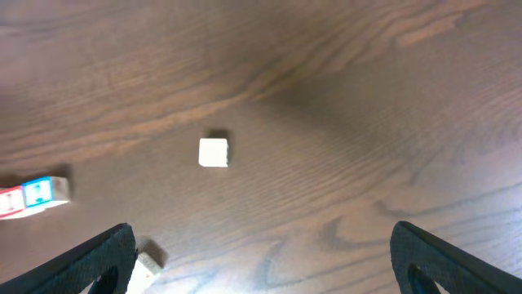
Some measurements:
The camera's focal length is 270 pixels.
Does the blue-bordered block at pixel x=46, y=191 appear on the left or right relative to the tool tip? left
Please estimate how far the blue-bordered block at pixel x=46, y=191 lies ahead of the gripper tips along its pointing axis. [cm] roughly 17.2 cm
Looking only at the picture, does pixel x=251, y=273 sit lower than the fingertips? yes
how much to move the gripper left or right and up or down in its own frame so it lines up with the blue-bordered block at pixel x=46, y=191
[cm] 23.9 cm left / 9.8 cm down
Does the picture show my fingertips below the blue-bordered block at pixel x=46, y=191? yes
